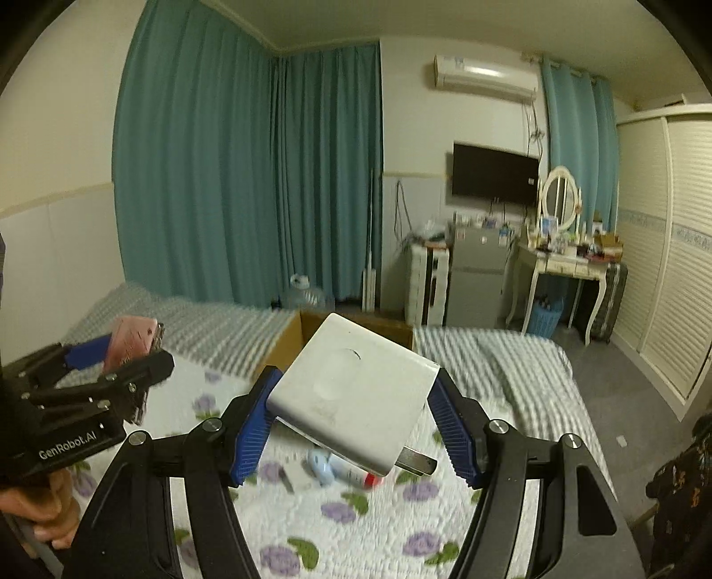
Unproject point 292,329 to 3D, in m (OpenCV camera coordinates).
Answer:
(-0.114, 0.056, 0.487)

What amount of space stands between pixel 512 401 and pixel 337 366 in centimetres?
44.5

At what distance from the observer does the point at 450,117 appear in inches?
69.20

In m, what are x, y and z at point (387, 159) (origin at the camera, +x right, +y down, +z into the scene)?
(0.256, -1.129, 2.018)

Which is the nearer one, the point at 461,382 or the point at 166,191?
the point at 461,382

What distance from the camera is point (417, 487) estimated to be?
30.8 cm

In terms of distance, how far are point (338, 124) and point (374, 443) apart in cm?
240.5

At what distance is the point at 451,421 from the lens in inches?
3.25

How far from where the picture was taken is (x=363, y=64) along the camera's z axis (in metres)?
1.732

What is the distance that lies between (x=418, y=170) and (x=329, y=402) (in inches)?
87.86

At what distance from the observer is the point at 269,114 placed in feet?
6.251

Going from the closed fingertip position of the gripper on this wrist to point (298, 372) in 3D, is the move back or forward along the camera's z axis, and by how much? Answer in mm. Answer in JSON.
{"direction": "back", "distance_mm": 34}

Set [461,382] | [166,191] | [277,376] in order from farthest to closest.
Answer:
[166,191], [461,382], [277,376]

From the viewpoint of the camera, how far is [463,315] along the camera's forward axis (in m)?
1.908

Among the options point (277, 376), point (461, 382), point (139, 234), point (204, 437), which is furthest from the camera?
point (139, 234)

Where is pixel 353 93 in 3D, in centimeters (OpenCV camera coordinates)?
(-1.9, -174.7, 185.9)

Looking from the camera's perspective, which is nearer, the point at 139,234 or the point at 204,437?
the point at 204,437

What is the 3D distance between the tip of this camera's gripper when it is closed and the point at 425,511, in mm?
290

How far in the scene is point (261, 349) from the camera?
56.9cm

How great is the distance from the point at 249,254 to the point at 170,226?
790 millimetres

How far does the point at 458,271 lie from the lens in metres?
1.800

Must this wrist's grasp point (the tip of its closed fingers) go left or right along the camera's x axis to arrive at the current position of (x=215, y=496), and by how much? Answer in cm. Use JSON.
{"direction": "left", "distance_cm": 3.4}

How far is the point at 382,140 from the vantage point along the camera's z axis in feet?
6.438

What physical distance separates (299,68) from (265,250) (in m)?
1.748

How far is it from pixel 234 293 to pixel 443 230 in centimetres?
151.4

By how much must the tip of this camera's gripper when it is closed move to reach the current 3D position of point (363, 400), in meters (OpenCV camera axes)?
(0.002, -0.001, -0.038)

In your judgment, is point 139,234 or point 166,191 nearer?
point 139,234
